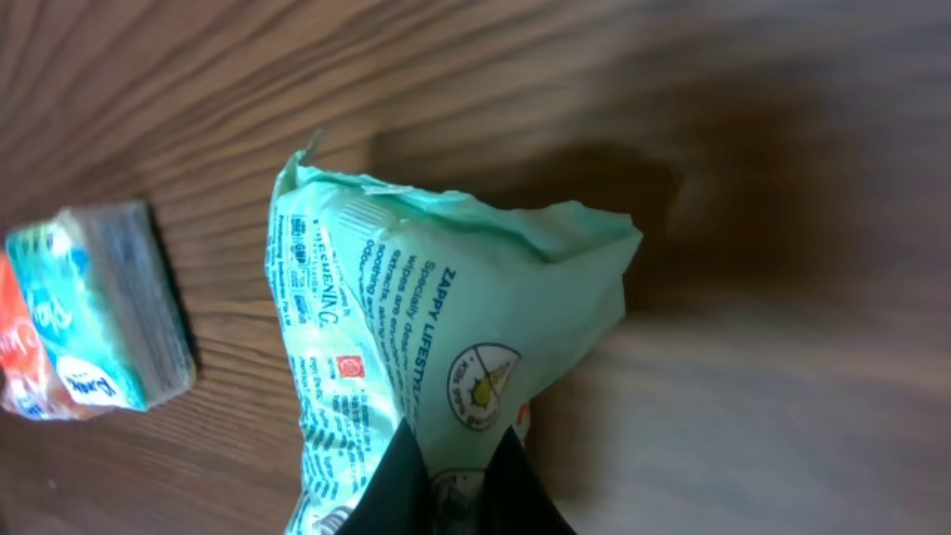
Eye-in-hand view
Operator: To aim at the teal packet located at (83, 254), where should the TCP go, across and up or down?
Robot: Left: 13.0 cm, up: 0.8 cm
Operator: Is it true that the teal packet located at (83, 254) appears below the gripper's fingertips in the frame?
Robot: No
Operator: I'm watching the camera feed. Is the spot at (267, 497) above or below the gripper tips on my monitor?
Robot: Below
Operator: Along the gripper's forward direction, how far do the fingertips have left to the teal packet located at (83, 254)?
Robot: About 7.4 cm
